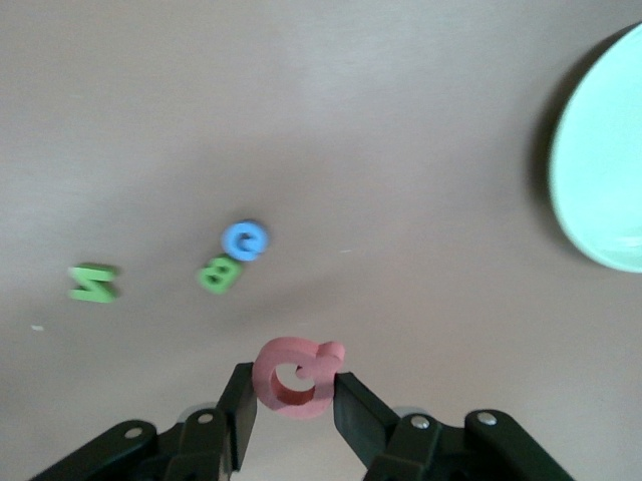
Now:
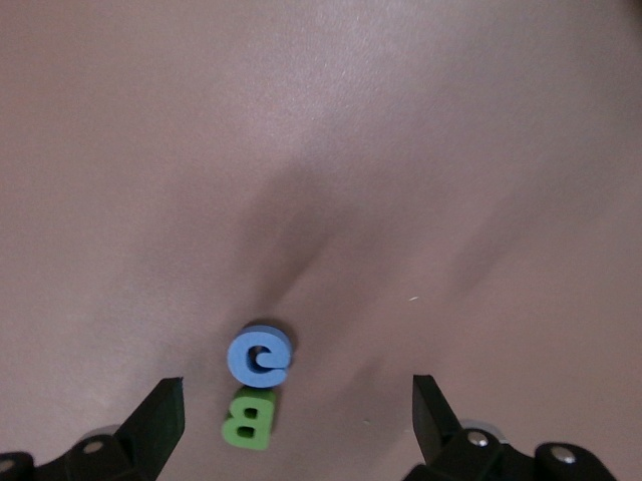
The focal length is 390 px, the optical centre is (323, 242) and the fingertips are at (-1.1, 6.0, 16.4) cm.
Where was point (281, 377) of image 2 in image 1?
[251, 257]
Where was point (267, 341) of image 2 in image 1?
[252, 234]
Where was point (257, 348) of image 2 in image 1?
[244, 235]
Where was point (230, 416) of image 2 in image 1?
[206, 267]
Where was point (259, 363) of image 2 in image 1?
[241, 244]
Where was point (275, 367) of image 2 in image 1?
[250, 250]
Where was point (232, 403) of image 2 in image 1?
[211, 260]
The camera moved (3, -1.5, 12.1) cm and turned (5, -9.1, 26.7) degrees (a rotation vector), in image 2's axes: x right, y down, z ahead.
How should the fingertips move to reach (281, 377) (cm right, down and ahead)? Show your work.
In image 1: (251, 257)
Lens distortion: small
Corrected for the turn = (251, 257) rotated by (-5, 9.1, -26.7) degrees = (333, 306)
Shift in y = 306 - 377 = -71 px
Pixels from centre = 306 - 242 = 64 px
Depth = (focal length * move down - pixels from centre * move ahead) / shift = (390 * (-1.5) - 64 * 12.1) / (-71) = (-585 - 774.4) / (-71) = -1359.4 / (-71) = 19.1 cm
Right of the camera = (x - centre x) * depth / focal length = (281 - 323) * 19.1 / 390 = -2.1 cm
Down from the camera = (y - centre y) * depth / focal length = (377 - 242) * 19.1 / 390 = 6.6 cm
Offset = (right, down, depth) - fingertips = (-2.1, 6.6, 19.1) - (-1.1, 6.0, 16.4) = (-1.0, 0.6, 2.7) cm
Between the fingers? no
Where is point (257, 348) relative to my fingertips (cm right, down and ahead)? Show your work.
In image 1: (244, 235)
Lens distortion: small
Corrected for the turn = (244, 235) rotated by (-5, 9.1, -26.7) degrees = (318, 289)
Shift in x = 318 - 257 = 61 px
Pixels from centre = 318 - 323 = -5 px
Depth = (focal length * move right - pixels from centre * move ahead) / shift = (390 * 3 - (-5) * 12.1) / 61 = (1170 - (-60.5)) / 61 = 1230.5 / 61 = 20.2 cm
Right of the camera = (x - centre x) * depth / focal length = (257 - 323) * 20.2 / 390 = -3.4 cm
Down from the camera = (y - centre y) * depth / focal length = (348 - 242) * 20.2 / 390 = 5.5 cm
Offset = (right, down, depth) - fingertips = (-3.4, 5.5, 20.2) - (-1.1, 6.0, 16.4) = (-2.3, -0.5, 3.8) cm
Between the fingers? no
